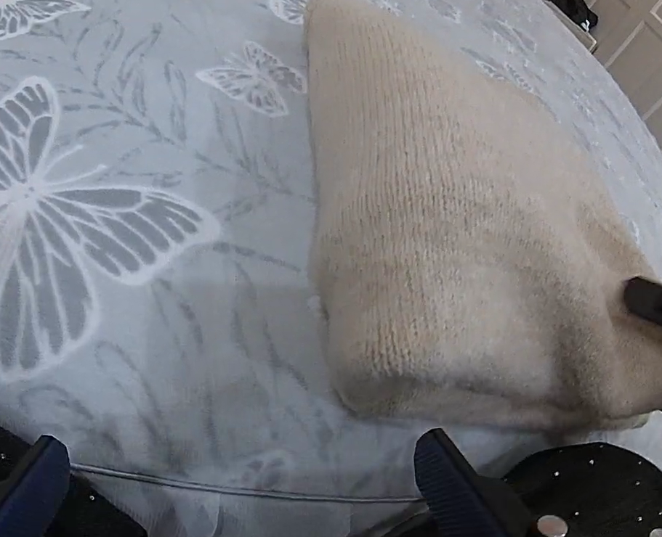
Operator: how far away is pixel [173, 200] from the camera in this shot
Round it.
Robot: about 19 centimeters
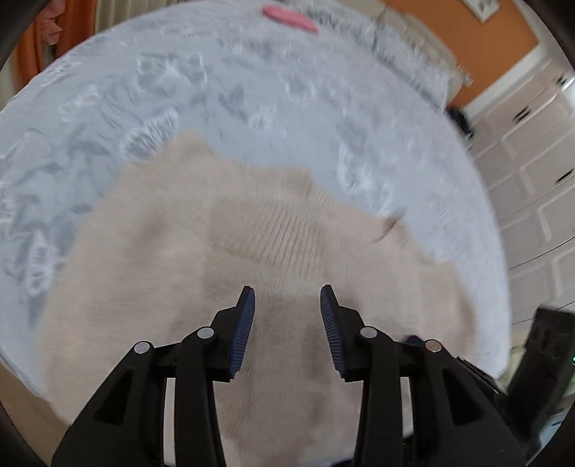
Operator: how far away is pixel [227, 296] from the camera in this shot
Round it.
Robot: about 16 centimeters
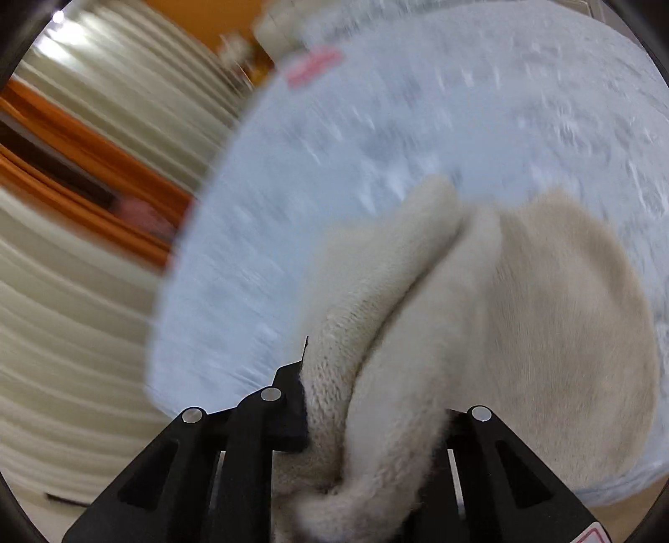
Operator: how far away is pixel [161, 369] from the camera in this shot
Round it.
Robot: about 47 centimeters
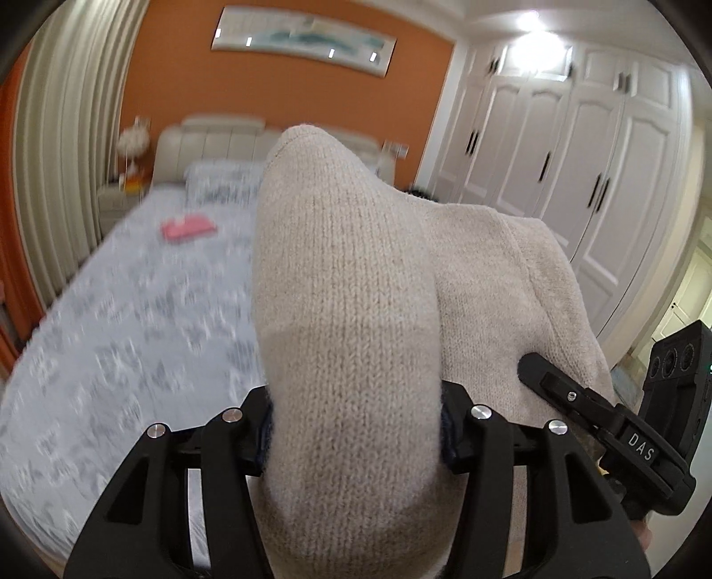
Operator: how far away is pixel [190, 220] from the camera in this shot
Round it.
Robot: about 98 centimeters
